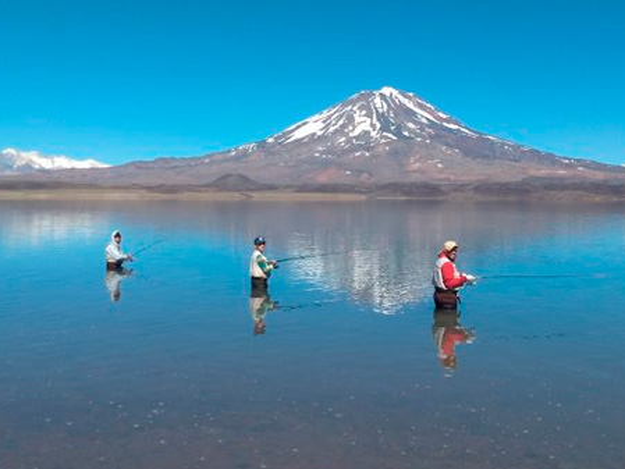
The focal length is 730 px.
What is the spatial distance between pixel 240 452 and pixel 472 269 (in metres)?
16.9

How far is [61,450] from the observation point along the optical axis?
842 centimetres

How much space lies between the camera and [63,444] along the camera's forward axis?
28.2 feet

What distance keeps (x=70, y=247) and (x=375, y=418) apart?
25.5m

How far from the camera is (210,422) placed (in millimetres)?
9177

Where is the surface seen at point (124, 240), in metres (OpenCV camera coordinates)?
(-9.18, 0.28, 36.29)

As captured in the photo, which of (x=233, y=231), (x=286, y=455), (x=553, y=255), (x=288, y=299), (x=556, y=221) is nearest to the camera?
(x=286, y=455)

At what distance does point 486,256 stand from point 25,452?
71.5 feet

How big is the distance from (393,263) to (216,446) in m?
17.8

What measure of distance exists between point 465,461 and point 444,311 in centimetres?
819

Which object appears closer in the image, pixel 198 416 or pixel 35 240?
pixel 198 416

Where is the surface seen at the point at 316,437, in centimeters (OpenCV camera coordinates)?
(5, 241, 869)

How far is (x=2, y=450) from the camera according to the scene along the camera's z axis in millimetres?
8414

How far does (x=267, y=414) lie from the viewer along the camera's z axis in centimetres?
950

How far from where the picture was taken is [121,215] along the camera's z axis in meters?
65.4

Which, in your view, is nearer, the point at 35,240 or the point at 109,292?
the point at 109,292

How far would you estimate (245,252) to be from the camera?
29815 mm

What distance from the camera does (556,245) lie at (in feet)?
108

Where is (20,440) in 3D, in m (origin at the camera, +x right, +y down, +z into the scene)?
(-3.40, 2.40, 8.71)

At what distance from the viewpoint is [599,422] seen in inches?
355

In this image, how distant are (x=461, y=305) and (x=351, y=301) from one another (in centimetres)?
266

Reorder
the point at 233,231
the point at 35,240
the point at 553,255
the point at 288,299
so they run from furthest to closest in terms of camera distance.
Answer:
1. the point at 233,231
2. the point at 35,240
3. the point at 553,255
4. the point at 288,299

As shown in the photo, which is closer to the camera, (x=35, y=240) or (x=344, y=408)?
(x=344, y=408)
